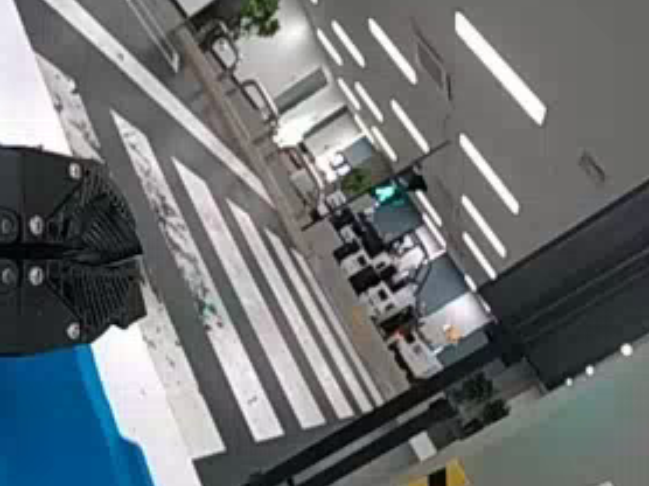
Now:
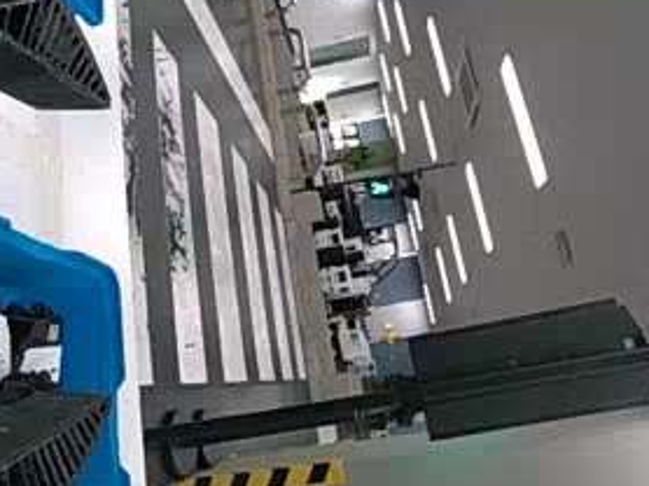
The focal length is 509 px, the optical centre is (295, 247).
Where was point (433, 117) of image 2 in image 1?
[409, 110]
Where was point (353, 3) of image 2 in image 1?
[295, 41]
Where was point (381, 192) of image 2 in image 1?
[388, 197]
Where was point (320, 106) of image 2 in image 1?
[301, 146]
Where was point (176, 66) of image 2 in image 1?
[145, 138]
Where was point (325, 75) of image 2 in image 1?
[295, 118]
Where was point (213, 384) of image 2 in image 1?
[291, 434]
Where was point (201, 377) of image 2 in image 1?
[276, 430]
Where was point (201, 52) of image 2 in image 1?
[167, 123]
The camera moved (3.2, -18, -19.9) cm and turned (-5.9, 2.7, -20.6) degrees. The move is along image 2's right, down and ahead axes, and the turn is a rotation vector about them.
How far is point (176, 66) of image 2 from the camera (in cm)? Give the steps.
Same point in image 1: (145, 138)
Lens distortion: small
Corrected for the turn = (145, 138) rotated by (5.9, -2.7, 20.6) degrees = (174, 28)
Disparity in y = 28 − 66 = -38 px
Pixels from centre = 28 − 247 = -219 px
Depth = (focal length × move down − pixels from centre × move ahead) ÷ disparity = (509 × (-18) − (-219) × (-19.9)) ÷ (-38) = (-9162 − 4358.1) ÷ (-38) = -13520.1 ÷ (-38) = 355.8 cm
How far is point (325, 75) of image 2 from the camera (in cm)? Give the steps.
Same point in image 1: (295, 118)
Lens distortion: small
Corrected for the turn = (295, 118) rotated by (5.9, -2.7, 20.6) degrees = (327, 66)
Disparity in y = 66 − 75 = -9 px, too small to triangulate
Estimated depth ≈ 773.1 cm
